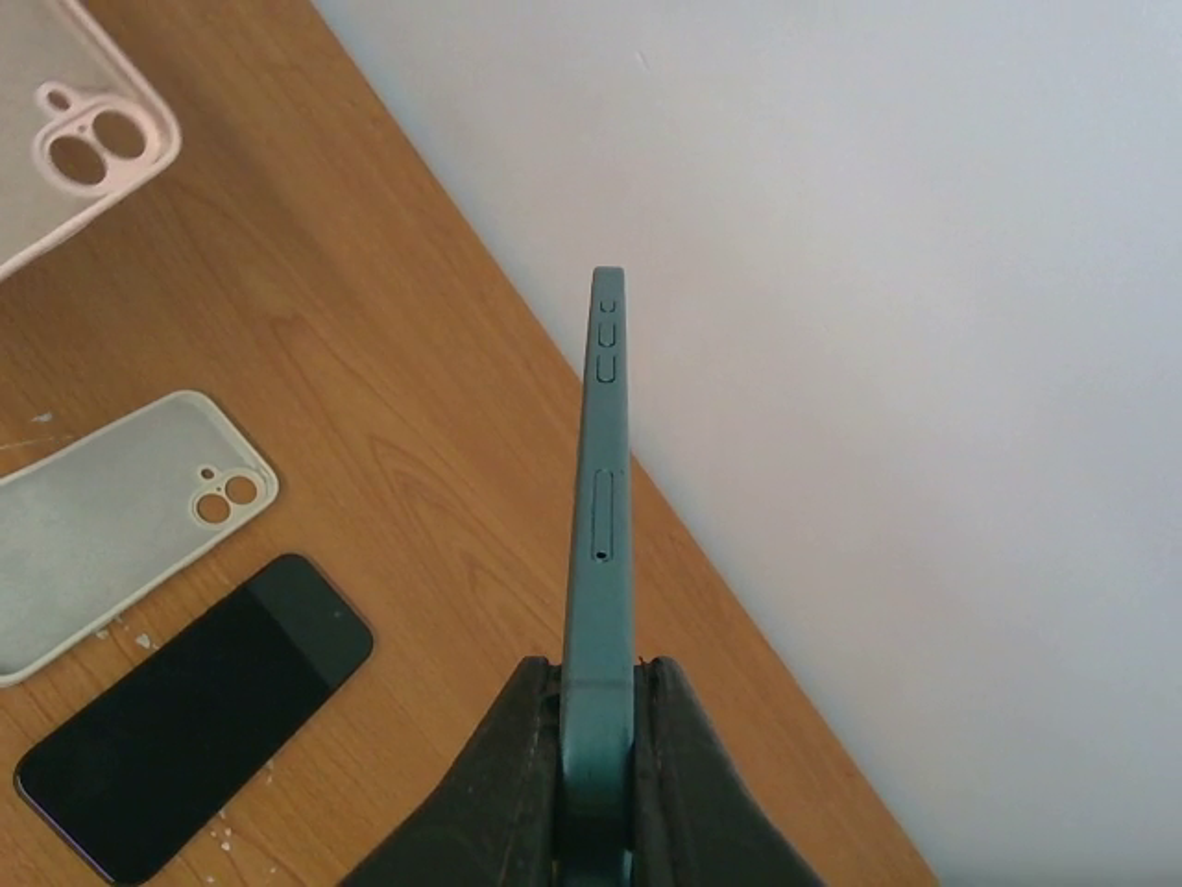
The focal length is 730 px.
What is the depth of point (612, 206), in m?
0.522
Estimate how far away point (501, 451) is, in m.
0.512
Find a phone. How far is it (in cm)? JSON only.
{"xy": [144, 765], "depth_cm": 30.4}
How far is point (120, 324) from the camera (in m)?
0.376
